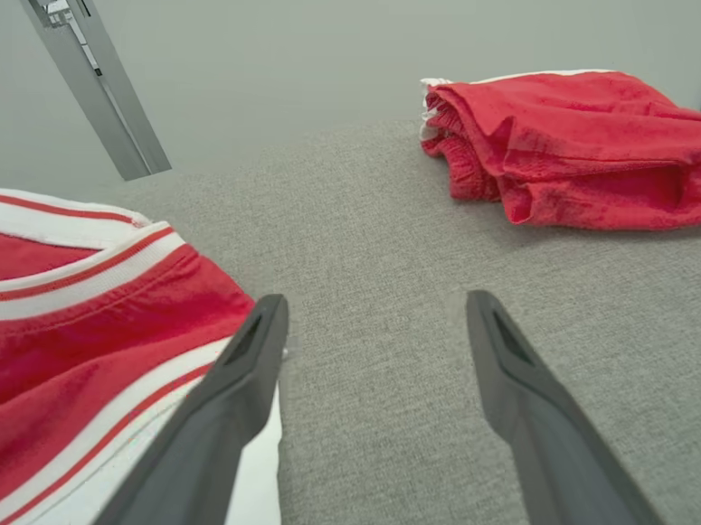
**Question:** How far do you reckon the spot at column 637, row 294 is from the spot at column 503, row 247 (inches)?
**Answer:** 2.5 inches

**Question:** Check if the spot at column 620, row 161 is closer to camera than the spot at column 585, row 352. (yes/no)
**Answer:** no

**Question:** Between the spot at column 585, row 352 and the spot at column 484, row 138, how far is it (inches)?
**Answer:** 4.5 inches

